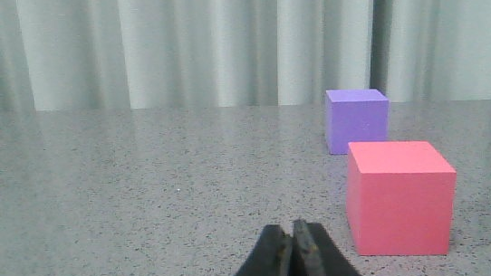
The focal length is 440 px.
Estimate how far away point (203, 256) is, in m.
0.299
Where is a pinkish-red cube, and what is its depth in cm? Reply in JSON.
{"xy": [401, 181], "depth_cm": 27.9}
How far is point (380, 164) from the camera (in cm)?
29.0
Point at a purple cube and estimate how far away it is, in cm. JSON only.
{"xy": [357, 113], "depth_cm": 46.7}
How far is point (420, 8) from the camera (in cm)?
67.1
